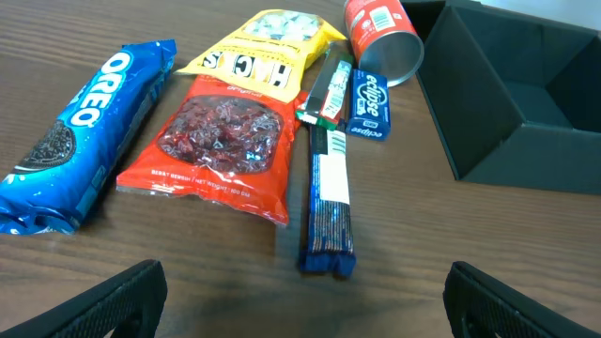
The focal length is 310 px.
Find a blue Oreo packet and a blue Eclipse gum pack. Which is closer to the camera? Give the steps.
Blue Oreo packet: pixel (51, 186), depth ≈ 16.8 cm
Blue Eclipse gum pack: pixel (368, 125), depth ≈ 27.8 cm
Depths: 16.8 < 27.8
Closer to the camera: blue Oreo packet
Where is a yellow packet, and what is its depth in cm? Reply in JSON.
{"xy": [261, 56], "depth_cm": 28.0}
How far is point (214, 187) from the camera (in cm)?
19.6
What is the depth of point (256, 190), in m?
0.200
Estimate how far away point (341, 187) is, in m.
0.231
